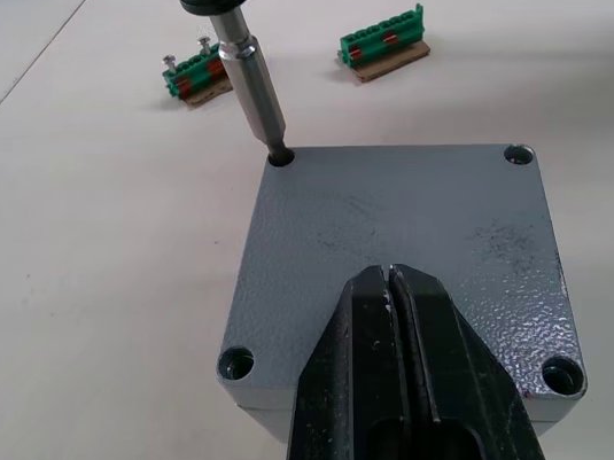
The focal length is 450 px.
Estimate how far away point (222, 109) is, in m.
0.234
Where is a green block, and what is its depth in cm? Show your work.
Position in the image: (403, 30)
Edge pixels: (339, 57), (421, 21)
Size in the image = √((421 − 339)² + (57 − 21)²) = 90 px
True size ≈ 4.7 cm
Depth = focal length × true size / size in the image = 450 × 4.7 / 90 = 23.5 cm
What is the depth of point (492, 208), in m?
0.117
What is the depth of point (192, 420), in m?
0.149
